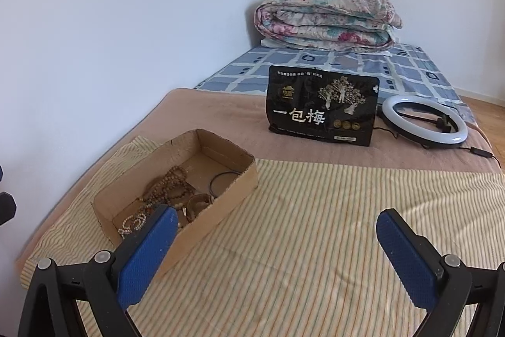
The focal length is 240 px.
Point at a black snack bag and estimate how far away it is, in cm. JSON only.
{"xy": [308, 102], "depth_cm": 49.8}
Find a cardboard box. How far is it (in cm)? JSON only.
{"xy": [206, 155], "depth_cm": 47.9}
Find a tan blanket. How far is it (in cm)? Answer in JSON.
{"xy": [293, 285], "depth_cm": 26.6}
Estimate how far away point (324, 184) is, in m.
0.408
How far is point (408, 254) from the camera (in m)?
0.073
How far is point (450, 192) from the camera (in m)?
0.352
